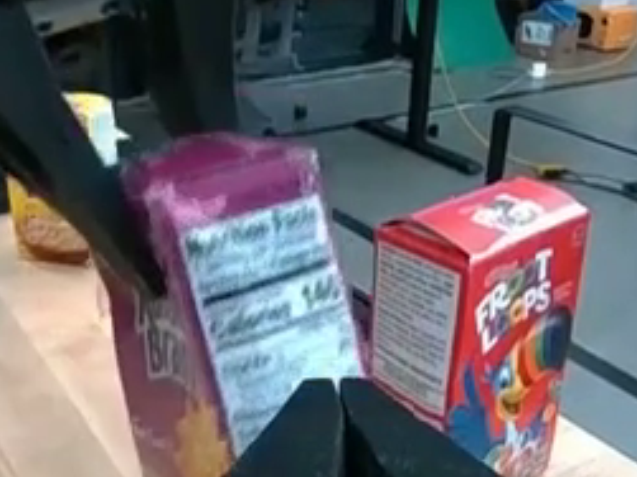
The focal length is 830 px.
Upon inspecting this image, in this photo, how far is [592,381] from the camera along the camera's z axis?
2.064 metres

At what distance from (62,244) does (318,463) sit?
0.574 m

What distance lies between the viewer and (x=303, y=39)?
428.2 cm

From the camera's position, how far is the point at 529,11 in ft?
17.287

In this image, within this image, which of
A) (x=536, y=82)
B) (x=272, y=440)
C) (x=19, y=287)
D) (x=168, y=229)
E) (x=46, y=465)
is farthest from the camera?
(x=536, y=82)

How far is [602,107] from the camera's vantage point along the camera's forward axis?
4.229 metres

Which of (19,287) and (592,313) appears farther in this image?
(592,313)

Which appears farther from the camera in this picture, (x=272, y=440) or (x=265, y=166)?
(x=265, y=166)

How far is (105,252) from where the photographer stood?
20.0cm

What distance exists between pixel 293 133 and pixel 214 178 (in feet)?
12.174

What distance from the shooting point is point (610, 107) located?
423.2 centimetres

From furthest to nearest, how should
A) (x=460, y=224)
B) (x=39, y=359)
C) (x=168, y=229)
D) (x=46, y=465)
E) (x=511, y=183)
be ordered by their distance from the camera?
(x=39, y=359), (x=46, y=465), (x=511, y=183), (x=460, y=224), (x=168, y=229)

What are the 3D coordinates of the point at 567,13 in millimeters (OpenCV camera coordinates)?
(1497, -1358, 5149)

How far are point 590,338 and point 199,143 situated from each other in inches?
87.08

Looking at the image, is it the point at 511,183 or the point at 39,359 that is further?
the point at 39,359

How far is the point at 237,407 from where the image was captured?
18.5cm

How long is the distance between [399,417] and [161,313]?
0.115 meters

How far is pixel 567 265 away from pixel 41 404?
30.5cm

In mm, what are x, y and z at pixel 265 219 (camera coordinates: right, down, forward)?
(-12, -4, 189)

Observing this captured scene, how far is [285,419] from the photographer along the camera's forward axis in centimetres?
9.0

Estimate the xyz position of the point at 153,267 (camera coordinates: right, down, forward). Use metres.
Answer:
(-0.039, 0.007, 0.193)

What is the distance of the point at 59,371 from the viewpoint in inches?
19.44

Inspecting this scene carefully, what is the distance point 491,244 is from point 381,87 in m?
4.155
